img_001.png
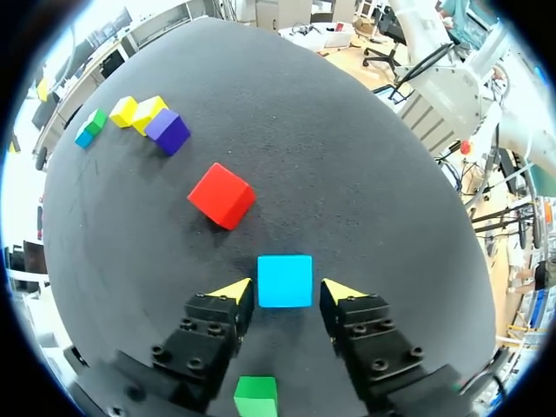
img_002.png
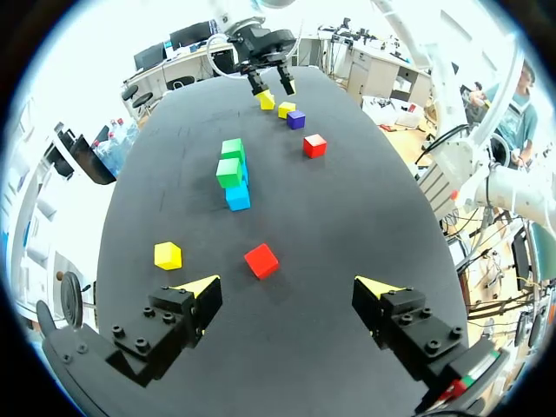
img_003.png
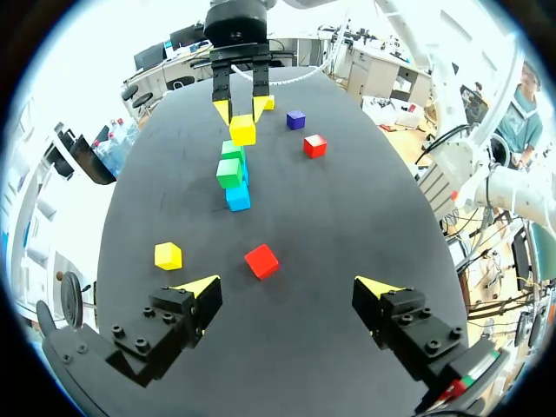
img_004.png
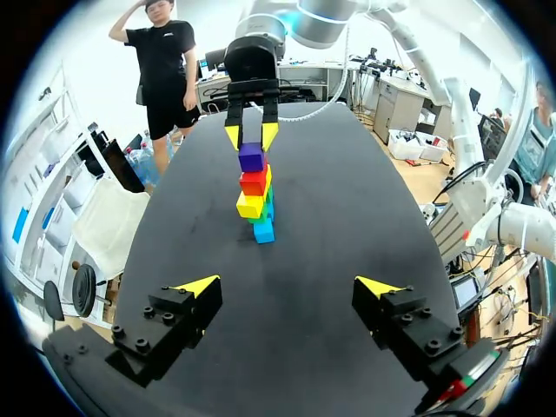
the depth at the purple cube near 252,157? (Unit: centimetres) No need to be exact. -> 23
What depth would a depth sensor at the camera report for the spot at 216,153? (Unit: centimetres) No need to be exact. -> 51
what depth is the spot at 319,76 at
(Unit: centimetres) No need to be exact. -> 225
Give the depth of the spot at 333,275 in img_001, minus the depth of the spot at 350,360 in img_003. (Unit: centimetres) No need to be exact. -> -4
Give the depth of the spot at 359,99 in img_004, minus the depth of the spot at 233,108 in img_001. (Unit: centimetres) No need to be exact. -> 205
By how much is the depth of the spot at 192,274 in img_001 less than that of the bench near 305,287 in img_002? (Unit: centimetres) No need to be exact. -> 9
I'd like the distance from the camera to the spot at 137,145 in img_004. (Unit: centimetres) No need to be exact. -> 158
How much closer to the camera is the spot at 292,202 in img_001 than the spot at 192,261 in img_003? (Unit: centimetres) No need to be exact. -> 9
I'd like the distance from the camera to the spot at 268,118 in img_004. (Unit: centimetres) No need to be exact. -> 22
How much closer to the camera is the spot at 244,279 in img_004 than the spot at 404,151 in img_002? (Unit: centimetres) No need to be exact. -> 120
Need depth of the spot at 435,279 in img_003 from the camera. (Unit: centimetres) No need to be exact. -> 21
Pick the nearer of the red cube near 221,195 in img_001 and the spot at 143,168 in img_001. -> red cube near 221,195 in img_001
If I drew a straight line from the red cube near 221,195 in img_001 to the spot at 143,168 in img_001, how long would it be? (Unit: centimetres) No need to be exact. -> 12
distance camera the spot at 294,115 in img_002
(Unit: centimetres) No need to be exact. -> 35
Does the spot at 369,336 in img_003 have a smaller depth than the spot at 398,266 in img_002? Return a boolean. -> true
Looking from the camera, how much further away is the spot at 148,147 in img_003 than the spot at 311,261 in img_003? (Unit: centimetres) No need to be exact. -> 13
